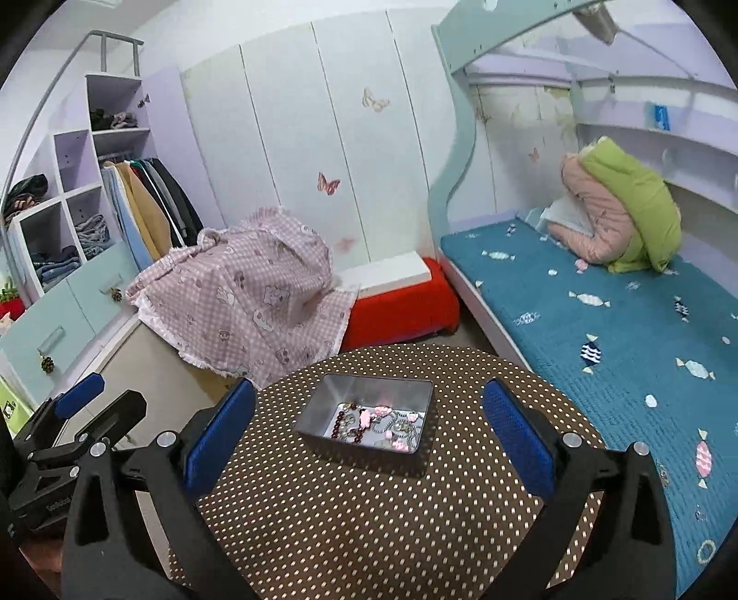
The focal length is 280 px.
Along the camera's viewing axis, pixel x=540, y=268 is 105 cm out.
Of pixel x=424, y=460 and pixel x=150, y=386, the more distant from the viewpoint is pixel x=150, y=386.
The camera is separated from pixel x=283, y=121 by 120 cm.
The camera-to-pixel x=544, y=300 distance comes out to 88 cm.
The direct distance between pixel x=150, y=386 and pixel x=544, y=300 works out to 146 cm.
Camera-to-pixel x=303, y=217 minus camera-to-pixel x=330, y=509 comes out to 121 cm.
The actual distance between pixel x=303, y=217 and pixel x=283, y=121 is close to 54 cm.
